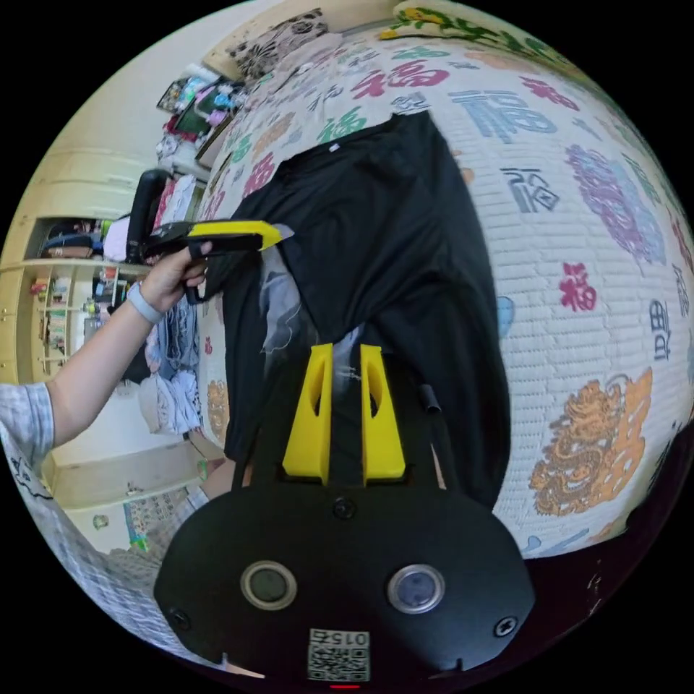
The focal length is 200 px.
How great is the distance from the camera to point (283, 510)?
0.140ft

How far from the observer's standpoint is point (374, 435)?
0.07 metres

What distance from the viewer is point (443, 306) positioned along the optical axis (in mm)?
169

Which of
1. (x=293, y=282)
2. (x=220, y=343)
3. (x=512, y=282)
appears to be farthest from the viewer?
(x=220, y=343)

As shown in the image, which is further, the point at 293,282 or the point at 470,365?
the point at 293,282

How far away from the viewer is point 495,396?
0.14 metres

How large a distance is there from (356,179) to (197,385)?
0.62 m

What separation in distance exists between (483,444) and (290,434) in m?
0.17

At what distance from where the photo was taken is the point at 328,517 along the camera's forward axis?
0.138 feet

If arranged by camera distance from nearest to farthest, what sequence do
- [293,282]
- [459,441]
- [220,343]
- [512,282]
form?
[512,282], [459,441], [293,282], [220,343]

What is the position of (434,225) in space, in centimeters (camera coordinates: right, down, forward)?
(8.5, -12.3, 16.3)

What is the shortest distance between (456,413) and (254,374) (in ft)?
0.96

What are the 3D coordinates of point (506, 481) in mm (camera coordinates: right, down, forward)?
(155, 125, 136)

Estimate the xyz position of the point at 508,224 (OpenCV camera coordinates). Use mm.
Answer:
(146, -116, 126)

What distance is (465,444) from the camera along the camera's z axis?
0.513 ft

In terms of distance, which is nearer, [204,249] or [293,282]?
[204,249]

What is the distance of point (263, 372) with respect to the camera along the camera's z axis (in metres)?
0.30

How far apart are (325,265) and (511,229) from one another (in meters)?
0.20

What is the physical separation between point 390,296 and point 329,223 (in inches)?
5.21

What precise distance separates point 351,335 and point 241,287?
230 mm

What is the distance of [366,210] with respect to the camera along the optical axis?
0.646ft

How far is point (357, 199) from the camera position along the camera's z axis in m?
0.20

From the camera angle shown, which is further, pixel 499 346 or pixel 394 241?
pixel 394 241
